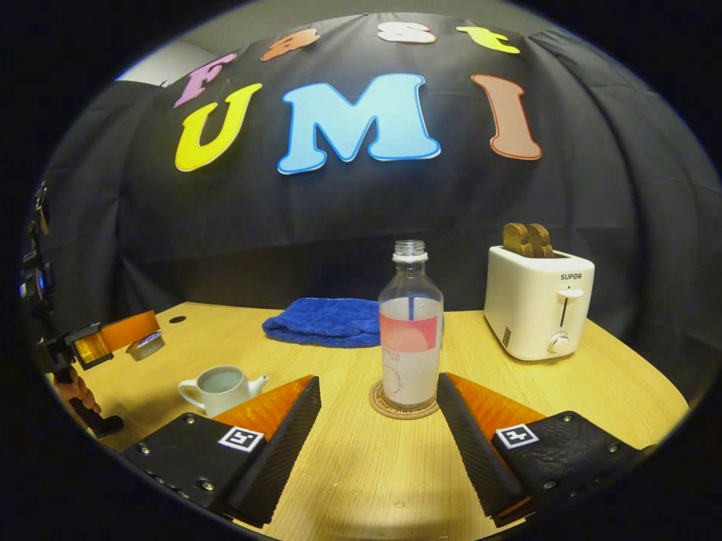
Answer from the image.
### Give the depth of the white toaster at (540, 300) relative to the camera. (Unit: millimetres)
229 millimetres

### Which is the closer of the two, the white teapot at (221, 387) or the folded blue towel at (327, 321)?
The white teapot

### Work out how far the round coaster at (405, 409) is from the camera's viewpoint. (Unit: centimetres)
20.6 centimetres

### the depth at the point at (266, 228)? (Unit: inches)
20.1 inches

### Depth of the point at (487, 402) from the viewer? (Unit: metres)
0.090 metres

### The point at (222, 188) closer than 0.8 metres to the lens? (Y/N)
Y

